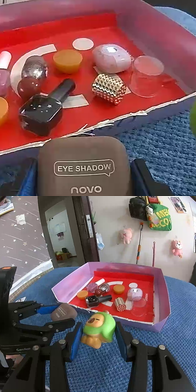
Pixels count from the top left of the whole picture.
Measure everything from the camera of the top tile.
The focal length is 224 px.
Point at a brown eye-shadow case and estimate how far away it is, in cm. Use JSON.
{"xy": [83, 180], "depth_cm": 10.1}
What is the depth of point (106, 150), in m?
0.110
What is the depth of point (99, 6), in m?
0.340
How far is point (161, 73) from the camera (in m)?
0.235
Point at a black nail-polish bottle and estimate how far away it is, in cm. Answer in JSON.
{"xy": [43, 109], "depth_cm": 20.4}
